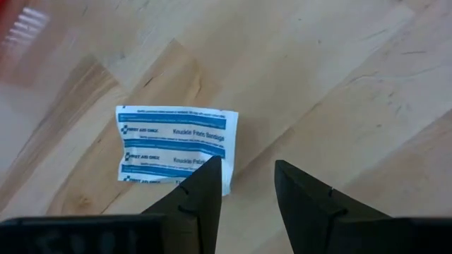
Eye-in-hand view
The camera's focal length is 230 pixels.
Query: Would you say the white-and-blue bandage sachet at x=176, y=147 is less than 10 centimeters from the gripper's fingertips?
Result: Yes
